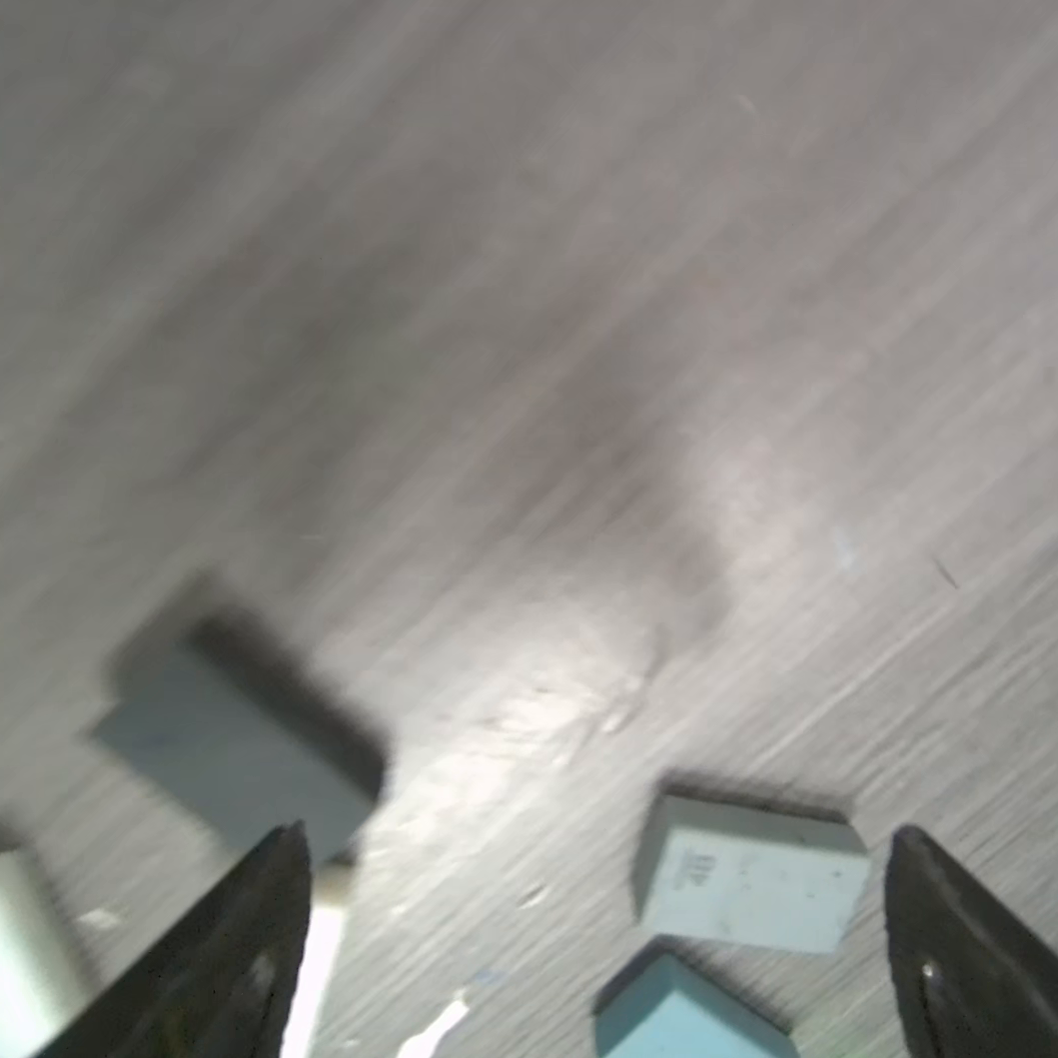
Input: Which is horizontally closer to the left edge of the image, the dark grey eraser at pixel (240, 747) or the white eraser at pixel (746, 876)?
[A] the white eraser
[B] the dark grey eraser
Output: [B] the dark grey eraser
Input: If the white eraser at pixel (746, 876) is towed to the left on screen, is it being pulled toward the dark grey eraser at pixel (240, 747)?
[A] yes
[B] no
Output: [A] yes
